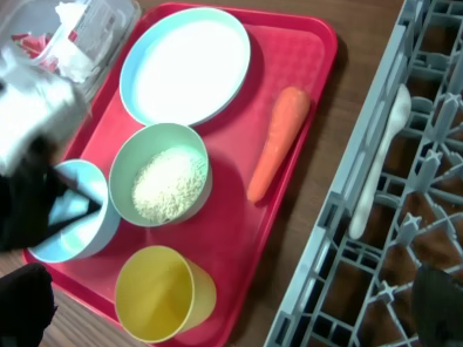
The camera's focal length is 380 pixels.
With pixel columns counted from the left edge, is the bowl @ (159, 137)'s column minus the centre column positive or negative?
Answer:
negative
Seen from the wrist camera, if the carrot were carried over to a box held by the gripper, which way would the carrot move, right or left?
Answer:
left
